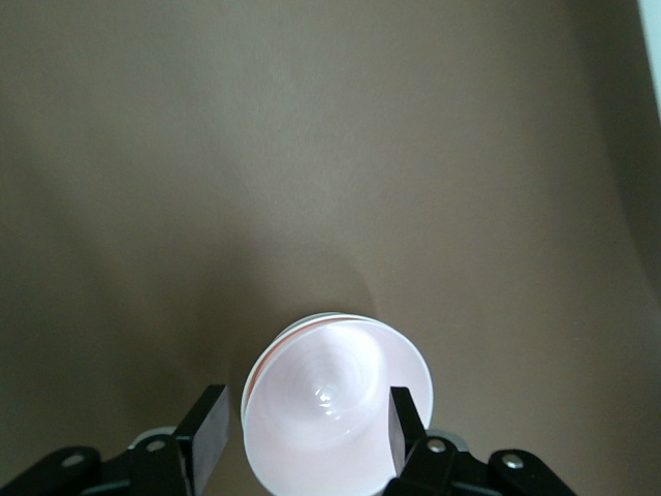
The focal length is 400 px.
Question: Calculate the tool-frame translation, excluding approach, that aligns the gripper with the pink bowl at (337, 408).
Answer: Go 1.3 centimeters to the right and 5.6 centimeters down.

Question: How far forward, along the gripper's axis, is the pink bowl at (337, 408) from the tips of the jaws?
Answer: 10.9 centimeters.

